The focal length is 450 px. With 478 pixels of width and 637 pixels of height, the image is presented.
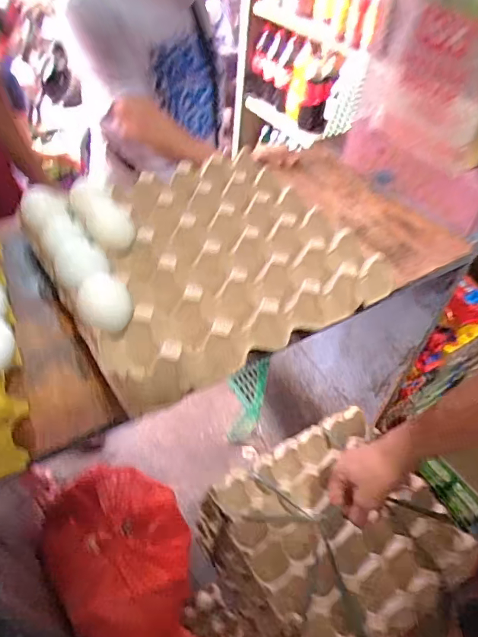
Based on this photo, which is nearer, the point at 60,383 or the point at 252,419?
the point at 60,383

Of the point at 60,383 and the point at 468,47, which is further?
the point at 468,47

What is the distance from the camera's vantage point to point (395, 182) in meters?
0.595

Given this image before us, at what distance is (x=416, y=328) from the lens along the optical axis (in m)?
0.659

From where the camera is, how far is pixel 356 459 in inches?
21.10

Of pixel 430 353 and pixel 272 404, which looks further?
pixel 272 404

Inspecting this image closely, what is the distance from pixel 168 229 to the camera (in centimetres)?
48.6

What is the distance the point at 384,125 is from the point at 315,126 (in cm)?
159.7

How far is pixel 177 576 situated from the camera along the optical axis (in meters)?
0.784

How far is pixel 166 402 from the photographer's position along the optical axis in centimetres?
35.6

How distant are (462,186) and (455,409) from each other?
0.849ft

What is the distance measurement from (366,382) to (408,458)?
30.7 centimetres

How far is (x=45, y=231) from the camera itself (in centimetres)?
42.6

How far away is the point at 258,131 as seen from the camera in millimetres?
2409

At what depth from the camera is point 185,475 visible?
4.186 ft

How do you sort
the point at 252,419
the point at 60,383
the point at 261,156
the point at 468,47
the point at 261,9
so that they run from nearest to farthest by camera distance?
the point at 60,383, the point at 468,47, the point at 261,156, the point at 252,419, the point at 261,9

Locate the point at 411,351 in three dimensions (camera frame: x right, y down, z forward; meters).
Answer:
(0.258, 0.049, 0.681)

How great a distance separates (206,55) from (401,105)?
1.817ft

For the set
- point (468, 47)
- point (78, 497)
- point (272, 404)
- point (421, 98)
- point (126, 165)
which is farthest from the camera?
point (272, 404)

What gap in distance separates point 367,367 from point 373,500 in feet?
0.964

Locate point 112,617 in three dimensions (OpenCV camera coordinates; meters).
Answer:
(-0.200, 0.472, 0.717)

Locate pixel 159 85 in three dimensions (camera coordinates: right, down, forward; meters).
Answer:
(-0.155, -0.456, 0.890)

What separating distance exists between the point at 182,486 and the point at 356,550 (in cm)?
73.6
